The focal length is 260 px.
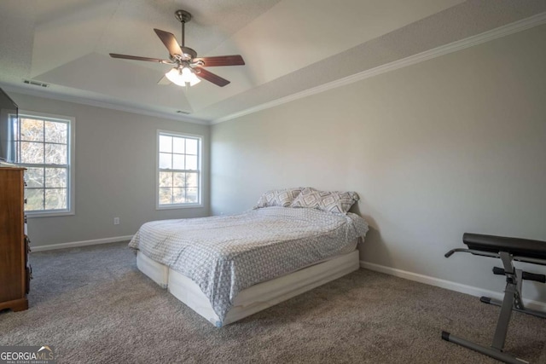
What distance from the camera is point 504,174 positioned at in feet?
7.85

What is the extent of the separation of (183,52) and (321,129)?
2.11 m

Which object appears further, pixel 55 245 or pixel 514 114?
pixel 55 245

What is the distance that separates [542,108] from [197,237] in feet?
10.5

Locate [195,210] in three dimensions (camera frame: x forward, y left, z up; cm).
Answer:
(573, 169, -63)

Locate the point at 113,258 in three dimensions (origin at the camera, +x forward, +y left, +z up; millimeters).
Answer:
(3662, 2236, -1073)

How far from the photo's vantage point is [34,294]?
249cm

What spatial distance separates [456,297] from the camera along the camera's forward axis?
8.26 feet

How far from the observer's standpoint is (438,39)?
8.33ft

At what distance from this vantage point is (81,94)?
159 inches

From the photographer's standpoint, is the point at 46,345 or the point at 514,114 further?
the point at 514,114

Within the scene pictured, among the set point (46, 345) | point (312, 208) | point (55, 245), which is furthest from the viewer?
point (55, 245)

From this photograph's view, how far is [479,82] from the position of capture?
252 centimetres

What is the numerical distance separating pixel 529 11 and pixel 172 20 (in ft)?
10.6

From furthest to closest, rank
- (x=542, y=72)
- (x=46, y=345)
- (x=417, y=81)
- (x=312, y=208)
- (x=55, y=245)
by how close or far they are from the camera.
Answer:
(x=55, y=245) → (x=312, y=208) → (x=417, y=81) → (x=542, y=72) → (x=46, y=345)

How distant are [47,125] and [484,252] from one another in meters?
5.69

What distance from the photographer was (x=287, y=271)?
7.72 ft

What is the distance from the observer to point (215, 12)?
2619 millimetres

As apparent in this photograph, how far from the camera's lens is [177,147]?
552cm

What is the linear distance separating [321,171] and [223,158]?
8.10 feet

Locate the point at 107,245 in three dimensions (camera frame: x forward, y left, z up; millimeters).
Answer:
(4359, 2761, -1064)

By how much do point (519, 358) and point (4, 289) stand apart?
3751 millimetres

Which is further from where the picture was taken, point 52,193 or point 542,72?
point 52,193
